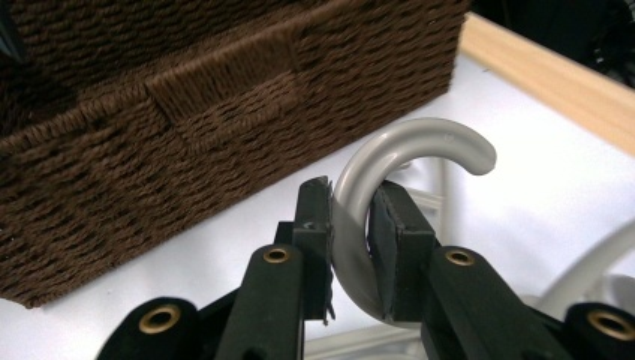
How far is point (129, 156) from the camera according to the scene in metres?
0.190

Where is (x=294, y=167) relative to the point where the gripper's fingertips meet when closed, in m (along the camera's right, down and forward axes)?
(-0.027, -0.017, 0.154)

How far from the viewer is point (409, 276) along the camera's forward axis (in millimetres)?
73

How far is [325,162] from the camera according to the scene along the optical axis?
0.275 metres

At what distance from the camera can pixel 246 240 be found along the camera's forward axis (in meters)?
0.242

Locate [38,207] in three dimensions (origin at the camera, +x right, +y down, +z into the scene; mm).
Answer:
(-157, 16, 182)

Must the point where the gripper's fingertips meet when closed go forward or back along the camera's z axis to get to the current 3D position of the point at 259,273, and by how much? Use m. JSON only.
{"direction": "back", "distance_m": 0.049}

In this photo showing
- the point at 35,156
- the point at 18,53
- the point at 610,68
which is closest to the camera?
the point at 18,53

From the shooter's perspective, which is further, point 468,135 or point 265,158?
point 265,158

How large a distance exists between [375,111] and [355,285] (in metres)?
0.200

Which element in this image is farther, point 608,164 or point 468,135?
point 608,164

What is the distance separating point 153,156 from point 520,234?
0.241 meters

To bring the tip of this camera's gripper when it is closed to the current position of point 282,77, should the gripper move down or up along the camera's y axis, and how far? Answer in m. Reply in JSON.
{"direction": "up", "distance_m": 0.071}

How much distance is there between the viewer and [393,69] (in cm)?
24.8

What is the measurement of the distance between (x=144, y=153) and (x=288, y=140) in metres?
0.098

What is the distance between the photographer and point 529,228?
217mm

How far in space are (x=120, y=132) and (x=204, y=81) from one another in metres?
0.054

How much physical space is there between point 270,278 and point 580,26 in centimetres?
134.4

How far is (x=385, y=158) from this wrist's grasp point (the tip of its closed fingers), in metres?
0.024

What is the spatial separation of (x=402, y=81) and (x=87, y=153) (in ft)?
0.724

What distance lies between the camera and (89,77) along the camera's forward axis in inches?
14.86

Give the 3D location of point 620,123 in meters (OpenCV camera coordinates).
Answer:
(0.265, -0.049, 0.282)

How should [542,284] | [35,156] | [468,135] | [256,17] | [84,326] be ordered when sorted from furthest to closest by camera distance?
[256,17], [84,326], [542,284], [35,156], [468,135]

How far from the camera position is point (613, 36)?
107.5cm

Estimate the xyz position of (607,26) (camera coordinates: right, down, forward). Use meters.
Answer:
(0.916, -0.485, 1.024)

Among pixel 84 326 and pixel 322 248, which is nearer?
pixel 322 248

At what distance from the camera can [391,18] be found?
216mm
